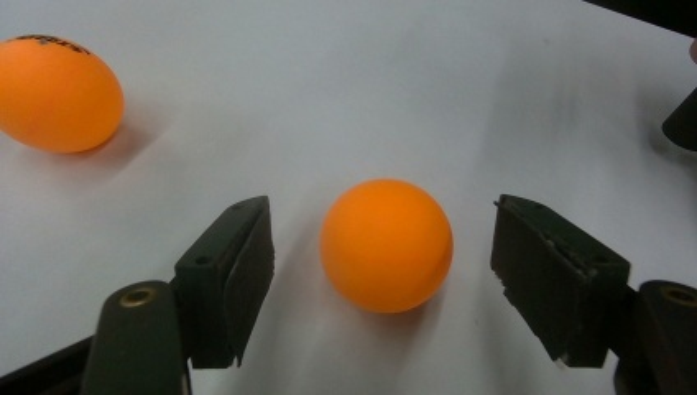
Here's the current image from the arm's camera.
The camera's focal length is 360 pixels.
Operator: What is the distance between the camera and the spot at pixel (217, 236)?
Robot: around 7.5 centimeters
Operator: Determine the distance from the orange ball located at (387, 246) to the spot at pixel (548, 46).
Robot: around 22.4 centimeters
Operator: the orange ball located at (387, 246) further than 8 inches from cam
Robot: no
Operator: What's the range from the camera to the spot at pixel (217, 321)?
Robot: around 6.6 centimeters
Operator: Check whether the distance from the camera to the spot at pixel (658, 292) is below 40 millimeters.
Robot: no
